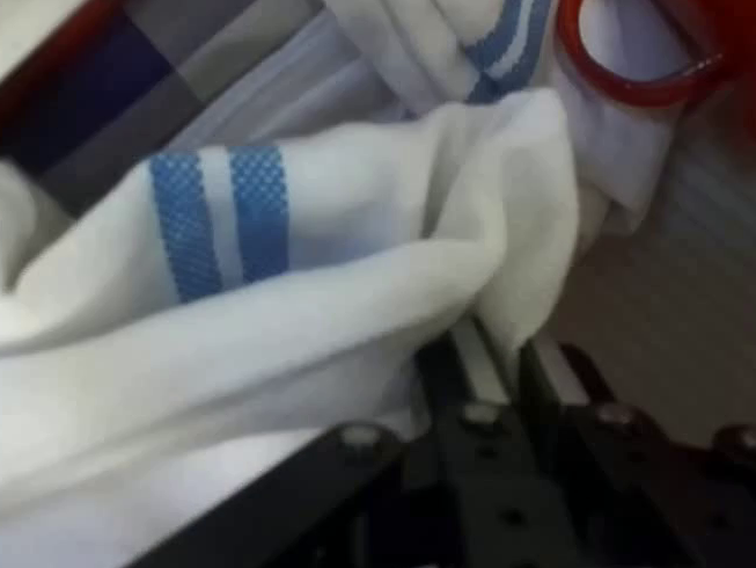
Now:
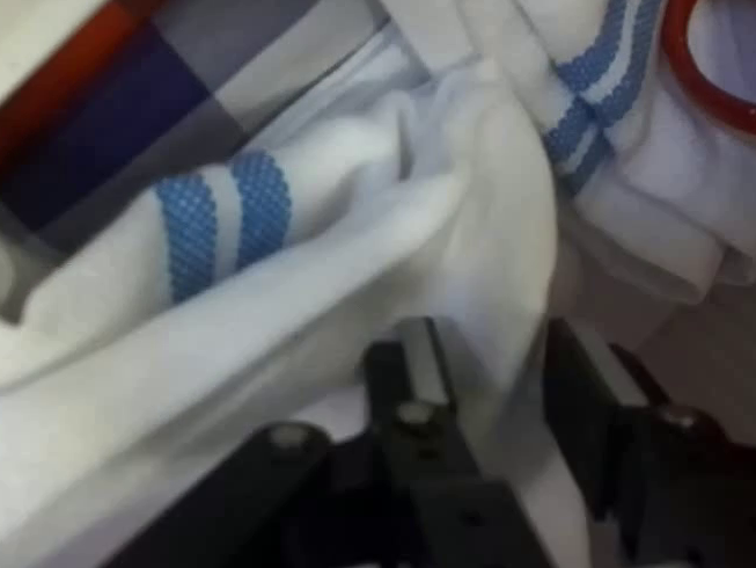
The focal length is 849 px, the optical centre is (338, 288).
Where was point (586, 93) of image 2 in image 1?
[489, 70]
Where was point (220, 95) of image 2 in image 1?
[181, 70]
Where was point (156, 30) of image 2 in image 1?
[127, 15]
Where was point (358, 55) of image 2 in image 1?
[297, 36]
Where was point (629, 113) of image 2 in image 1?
[527, 86]
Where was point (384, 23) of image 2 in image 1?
[319, 10]
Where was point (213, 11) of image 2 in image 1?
out of view
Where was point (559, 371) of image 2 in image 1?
moved
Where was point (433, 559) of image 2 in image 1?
on the gripper
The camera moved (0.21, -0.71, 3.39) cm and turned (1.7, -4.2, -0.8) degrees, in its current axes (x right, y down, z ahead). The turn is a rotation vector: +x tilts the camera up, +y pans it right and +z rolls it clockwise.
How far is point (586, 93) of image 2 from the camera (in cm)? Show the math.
Match in image 1: (489, 70)
Lens distortion: small
Corrected for the turn = (489, 70) rotated by (-1.7, 4.2, 0.8) degrees = (556, 96)
Shift in x = 556 - 586 = -30 px
Pixels from centre = 556 - 338 = 218 px
Depth = (focal length · move right - pixels from centre · move ahead) / shift = (849 · 0.21 - 218 · 3.39) / (-30) = (178.29 - 739.02) / (-30) = -560.73 / (-30) = 18.7 cm
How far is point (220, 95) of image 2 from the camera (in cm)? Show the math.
Match in image 1: (181, 70)
Lens distortion: small
Corrected for the turn = (181, 70) rotated by (-1.7, 4.2, 0.8) degrees = (248, 97)
Shift in x = 248 - 220 = 28 px
Pixels from centre = 248 - 338 = -90 px
Depth = (focal length · move right - pixels from centre · move ahead) / shift = (849 · 0.21 - (-90) · 3.39) / 28 = (178.29 - (-305.1)) / 28 = 483.39 / 28 = 17.3 cm
